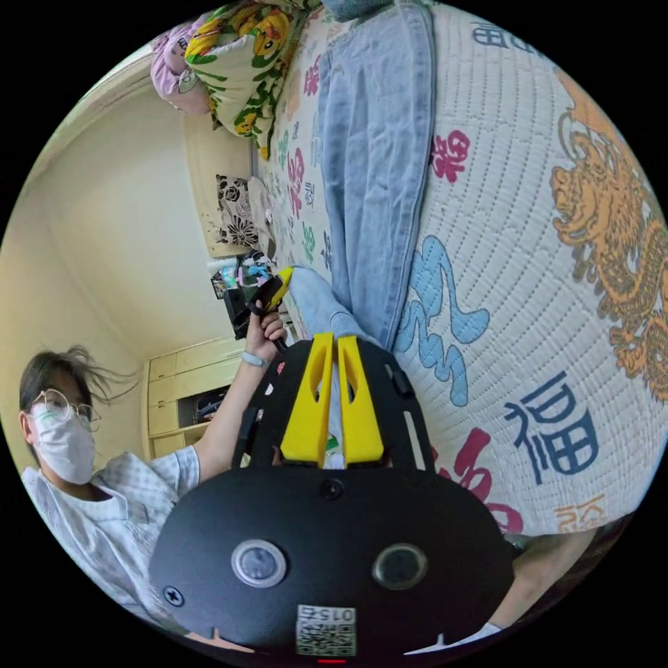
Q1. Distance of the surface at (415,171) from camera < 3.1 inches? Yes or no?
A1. no

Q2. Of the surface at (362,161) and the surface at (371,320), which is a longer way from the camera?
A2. the surface at (371,320)

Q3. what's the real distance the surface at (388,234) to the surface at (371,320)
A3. 5.9 inches

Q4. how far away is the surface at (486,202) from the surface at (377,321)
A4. 9.4 inches

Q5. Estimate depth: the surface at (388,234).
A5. 9.7 inches

